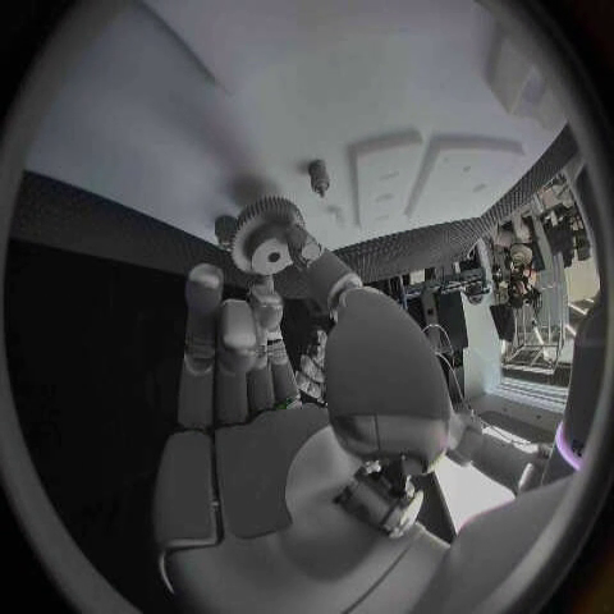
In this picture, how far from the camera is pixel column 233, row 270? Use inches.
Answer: About 11.0 in
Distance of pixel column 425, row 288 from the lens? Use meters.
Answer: About 0.871 m
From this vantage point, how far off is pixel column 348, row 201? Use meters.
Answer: About 0.155 m
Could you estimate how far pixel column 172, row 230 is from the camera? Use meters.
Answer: About 0.138 m
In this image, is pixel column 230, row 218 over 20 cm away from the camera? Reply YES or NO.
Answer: NO
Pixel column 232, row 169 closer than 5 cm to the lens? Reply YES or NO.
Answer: NO
